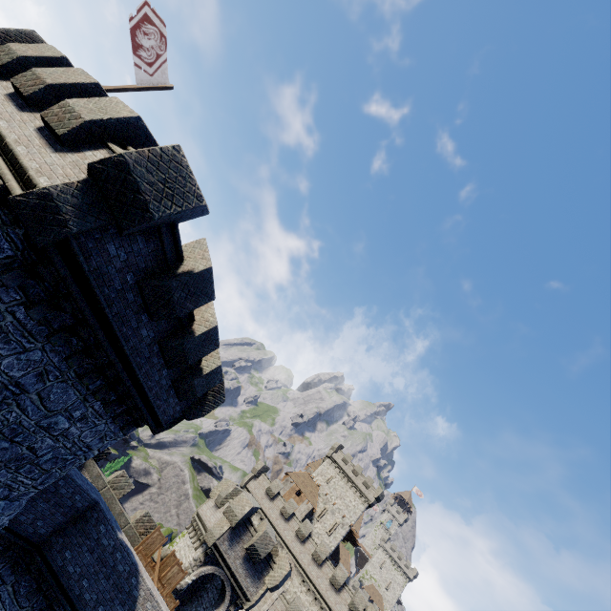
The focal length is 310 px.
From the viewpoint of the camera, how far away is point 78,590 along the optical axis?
564 inches

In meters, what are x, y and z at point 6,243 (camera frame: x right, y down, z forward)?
(-5.55, -1.14, 5.66)

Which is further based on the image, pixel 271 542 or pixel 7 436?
pixel 271 542

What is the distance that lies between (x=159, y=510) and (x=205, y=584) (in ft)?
187

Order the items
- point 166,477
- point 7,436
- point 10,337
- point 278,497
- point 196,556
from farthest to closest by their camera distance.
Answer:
point 166,477, point 278,497, point 196,556, point 7,436, point 10,337

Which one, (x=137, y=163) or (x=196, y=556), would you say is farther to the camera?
(x=196, y=556)

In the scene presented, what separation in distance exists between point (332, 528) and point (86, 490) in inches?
1828

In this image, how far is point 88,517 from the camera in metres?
15.2

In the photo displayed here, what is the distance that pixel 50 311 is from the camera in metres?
6.86

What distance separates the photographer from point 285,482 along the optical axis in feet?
167

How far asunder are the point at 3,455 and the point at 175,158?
31.6 ft

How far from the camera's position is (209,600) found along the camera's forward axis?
21.9 meters

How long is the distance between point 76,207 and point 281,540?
44055 mm

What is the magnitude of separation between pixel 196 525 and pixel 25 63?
93.6 feet

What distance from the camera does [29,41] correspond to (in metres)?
10.6

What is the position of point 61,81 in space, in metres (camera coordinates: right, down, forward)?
(-6.34, -5.82, 7.94)

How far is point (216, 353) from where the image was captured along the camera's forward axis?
12.2 meters

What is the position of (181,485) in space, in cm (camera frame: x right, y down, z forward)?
(-2949, 4293, 7288)

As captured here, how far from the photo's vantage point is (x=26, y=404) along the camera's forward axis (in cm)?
810

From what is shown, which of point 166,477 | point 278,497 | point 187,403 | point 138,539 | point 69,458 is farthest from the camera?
point 166,477

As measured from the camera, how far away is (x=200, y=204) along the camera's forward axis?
6.76 meters

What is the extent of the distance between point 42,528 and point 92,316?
44.7 ft
